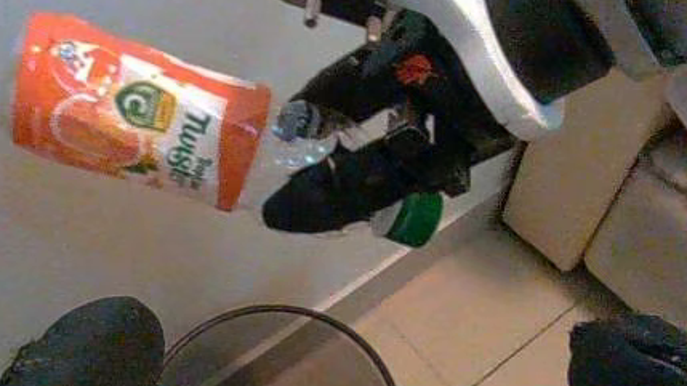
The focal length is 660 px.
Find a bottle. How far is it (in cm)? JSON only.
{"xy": [100, 101], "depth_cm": 24.3}
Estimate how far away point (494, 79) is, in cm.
19.2
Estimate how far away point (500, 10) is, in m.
0.190
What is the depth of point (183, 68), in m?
0.254
